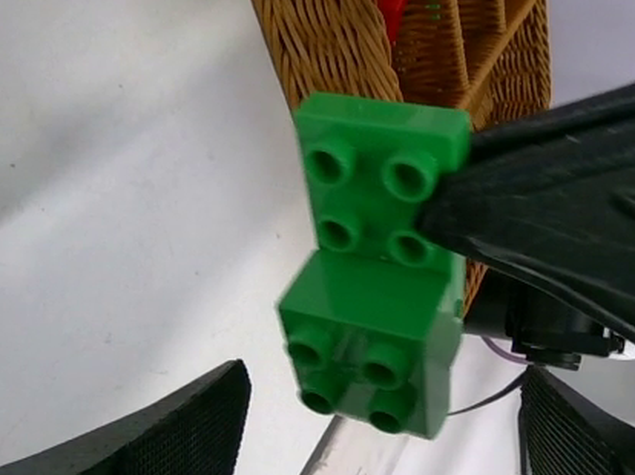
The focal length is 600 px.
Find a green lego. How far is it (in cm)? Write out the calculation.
Pixel: (371, 310)
Edge pixels: (361, 419), (389, 103)
Apparent size = sqrt((389 - 361)**2 + (419 - 103)**2) = 317 px
Real size ~ 6.3 cm
Distance from the camera = focal length * real size / apparent size = 600 * 6.3 / 317 = 11.9 cm
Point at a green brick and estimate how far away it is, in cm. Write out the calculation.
Pixel: (375, 157)
Edge pixels: (365, 256), (385, 101)
Apparent size = sqrt((385 - 365)**2 + (256 - 101)**2) = 156 px
Real size ~ 3.0 cm
Distance from the camera = focal length * real size / apparent size = 600 * 3.0 / 156 = 11.5 cm
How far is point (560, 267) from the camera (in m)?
0.118
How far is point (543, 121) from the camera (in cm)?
10.5
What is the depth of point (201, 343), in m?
0.273
